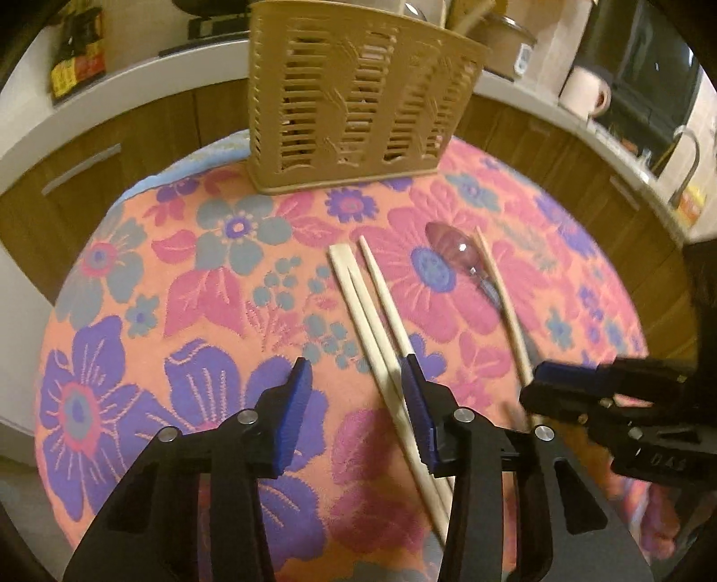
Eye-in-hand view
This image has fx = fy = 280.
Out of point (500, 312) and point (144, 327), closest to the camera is point (144, 327).
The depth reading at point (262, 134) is 15 centimetres.
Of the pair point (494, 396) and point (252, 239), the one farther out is point (252, 239).
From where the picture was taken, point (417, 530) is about 9 centimetres away.
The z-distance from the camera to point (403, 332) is 14 centimetres.
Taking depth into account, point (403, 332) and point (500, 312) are 8 centimetres apart.
